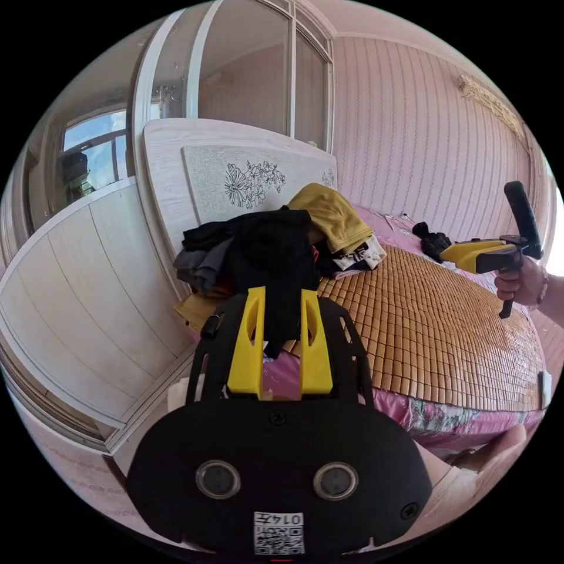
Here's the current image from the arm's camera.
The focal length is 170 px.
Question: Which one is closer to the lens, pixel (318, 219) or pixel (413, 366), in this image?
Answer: Pixel (413, 366)

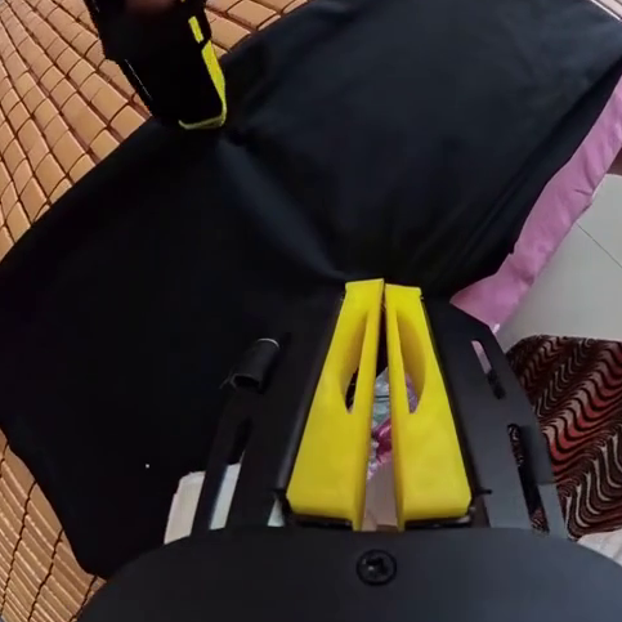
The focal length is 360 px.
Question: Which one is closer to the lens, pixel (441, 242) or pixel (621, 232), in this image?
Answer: Pixel (441, 242)

